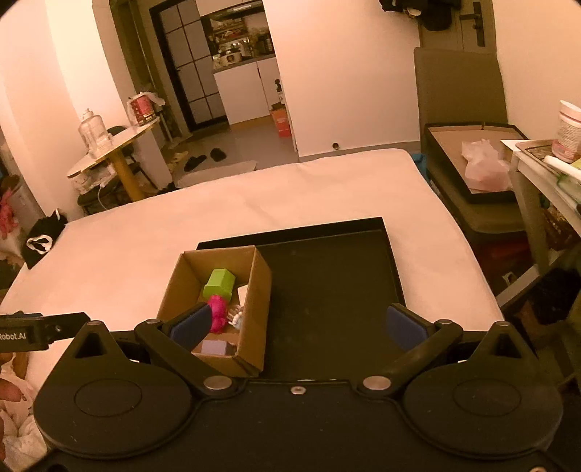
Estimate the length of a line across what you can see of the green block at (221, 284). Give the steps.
Actual span ≈ 4.5 cm
Opposite edges: (207, 282), (233, 287)
Apparent span = √((233 − 207)² + (287 − 282)²) = 26 px
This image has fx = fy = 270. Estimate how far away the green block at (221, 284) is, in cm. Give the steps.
Depth = focal length × actual span ÷ apparent span = 270 × 4.5 ÷ 26 = 46.7 cm
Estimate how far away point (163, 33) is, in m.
2.153
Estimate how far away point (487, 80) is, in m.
0.627
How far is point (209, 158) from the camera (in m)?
2.188
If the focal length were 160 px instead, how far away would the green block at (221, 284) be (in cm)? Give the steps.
Depth = focal length × actual span ÷ apparent span = 160 × 4.5 ÷ 26 = 27.7 cm
